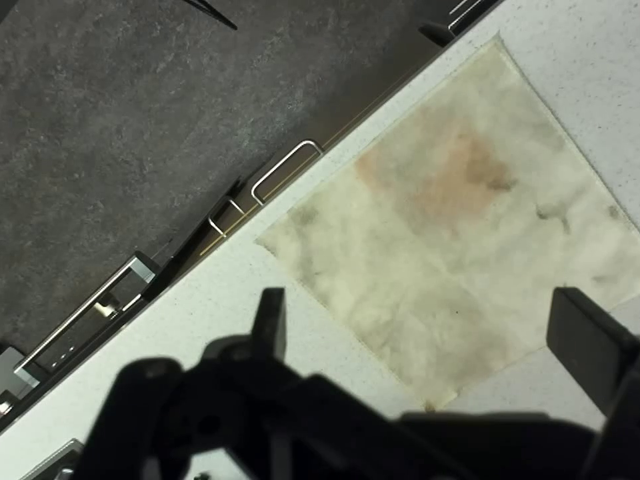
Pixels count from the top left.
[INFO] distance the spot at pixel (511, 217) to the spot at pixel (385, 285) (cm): 14.3
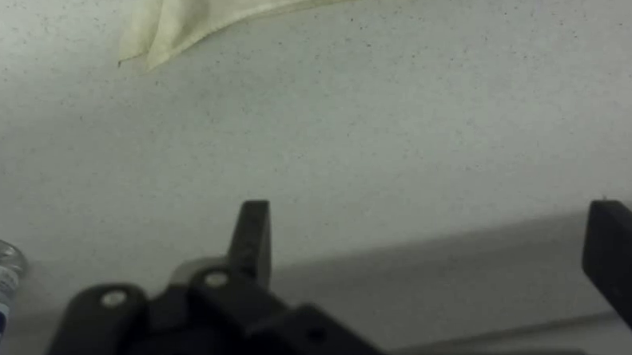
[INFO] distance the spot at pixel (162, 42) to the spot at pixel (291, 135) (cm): 14.7
